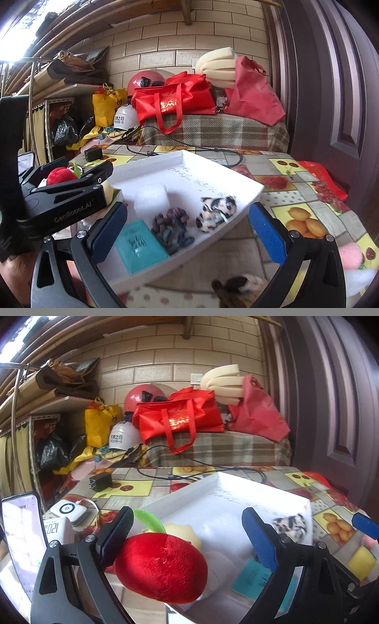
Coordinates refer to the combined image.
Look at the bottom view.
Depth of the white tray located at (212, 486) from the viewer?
0.361 m
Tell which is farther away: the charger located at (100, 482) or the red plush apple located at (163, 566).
the charger
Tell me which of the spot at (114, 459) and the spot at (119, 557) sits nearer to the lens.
the spot at (119, 557)
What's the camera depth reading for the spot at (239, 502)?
0.306 m
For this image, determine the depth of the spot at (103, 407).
0.689 m
